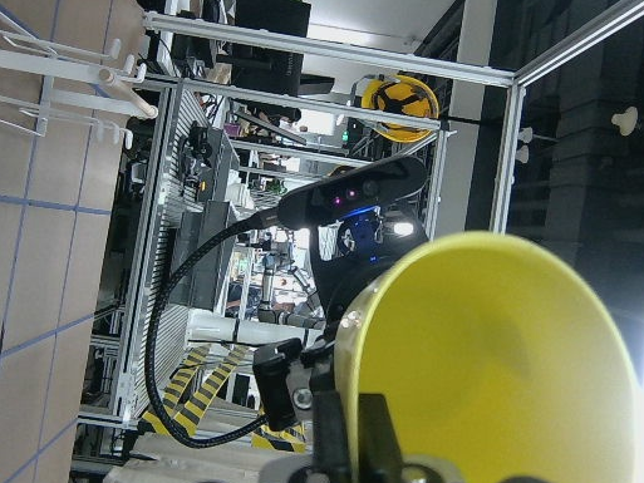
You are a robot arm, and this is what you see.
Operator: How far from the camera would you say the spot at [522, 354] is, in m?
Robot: 0.208 meters
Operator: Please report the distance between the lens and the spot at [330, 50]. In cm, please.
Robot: 133.8 centimeters
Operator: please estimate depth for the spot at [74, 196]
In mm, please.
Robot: 1091 millimeters
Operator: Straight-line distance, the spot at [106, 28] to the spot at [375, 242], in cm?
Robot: 98.8 centimeters
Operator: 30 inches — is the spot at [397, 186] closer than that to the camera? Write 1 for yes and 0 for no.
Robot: 1
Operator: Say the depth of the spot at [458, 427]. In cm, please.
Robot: 21.5 centimeters
